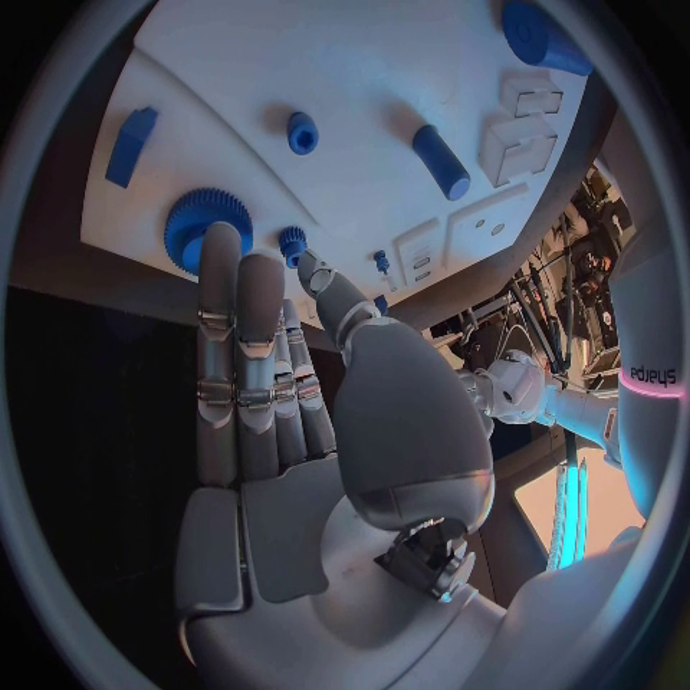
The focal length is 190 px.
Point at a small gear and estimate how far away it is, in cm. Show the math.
Position in the image: (293, 242)
Edges: (280, 249), (307, 244)
Size in the image = sqrt((307 - 280)^2 + (249 - 244)^2) = 27 px
Physical size ≈ 2.1 cm
Distance = focal length * physical size / size in the image = 190 * 2.1 / 27 = 14.8 cm
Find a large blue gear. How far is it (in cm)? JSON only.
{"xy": [200, 223], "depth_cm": 8.6}
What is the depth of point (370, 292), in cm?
27.7
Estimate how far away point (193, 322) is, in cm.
19.5
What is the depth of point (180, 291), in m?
0.144
